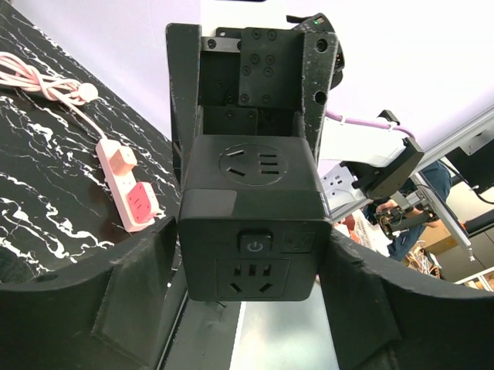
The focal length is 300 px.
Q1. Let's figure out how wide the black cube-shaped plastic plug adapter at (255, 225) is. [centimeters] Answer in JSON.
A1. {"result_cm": 5.4}

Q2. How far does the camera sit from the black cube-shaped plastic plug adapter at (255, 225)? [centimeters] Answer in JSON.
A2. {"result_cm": 11.0}

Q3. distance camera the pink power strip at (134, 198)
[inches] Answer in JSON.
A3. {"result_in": 21.4}

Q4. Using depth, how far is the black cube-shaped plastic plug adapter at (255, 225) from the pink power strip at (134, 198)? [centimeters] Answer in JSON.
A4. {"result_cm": 48.0}

